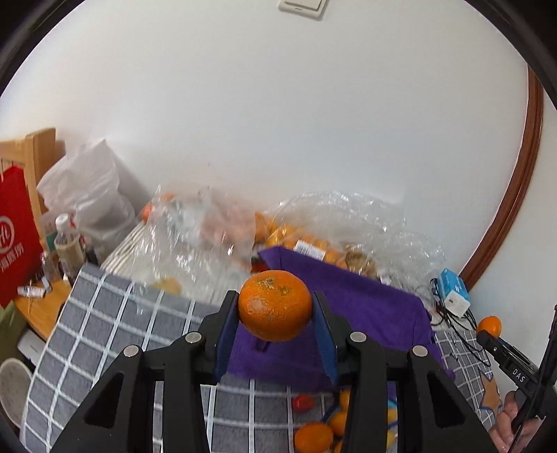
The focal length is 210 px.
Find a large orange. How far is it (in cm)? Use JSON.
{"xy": [273, 301], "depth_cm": 10.1}
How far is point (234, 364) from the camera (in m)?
0.195
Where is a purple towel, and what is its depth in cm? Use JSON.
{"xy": [393, 316], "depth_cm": 34.5}
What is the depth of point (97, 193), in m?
0.304
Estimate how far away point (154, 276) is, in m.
0.250
